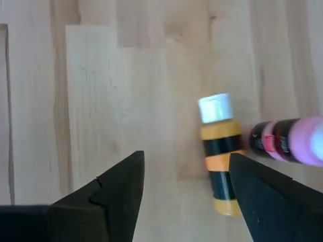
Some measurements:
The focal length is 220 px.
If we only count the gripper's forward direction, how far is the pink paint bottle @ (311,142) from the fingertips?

2.4 centimetres.

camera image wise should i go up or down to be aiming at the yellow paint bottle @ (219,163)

Down.

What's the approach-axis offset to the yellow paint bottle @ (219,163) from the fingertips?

5.8 centimetres.

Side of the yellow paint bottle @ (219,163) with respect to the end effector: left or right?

Right.

